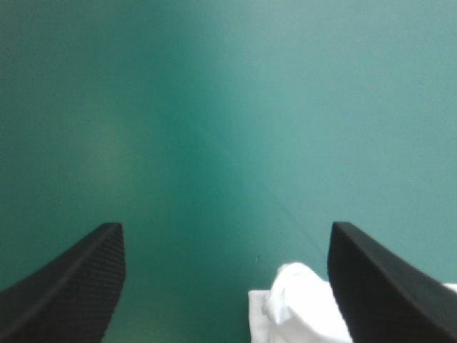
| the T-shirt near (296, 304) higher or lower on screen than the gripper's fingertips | Lower |
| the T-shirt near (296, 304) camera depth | 20 cm |
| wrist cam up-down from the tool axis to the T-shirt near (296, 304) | Down: 8 cm |
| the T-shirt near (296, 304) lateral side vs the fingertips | Right |
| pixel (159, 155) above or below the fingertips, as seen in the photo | Above |
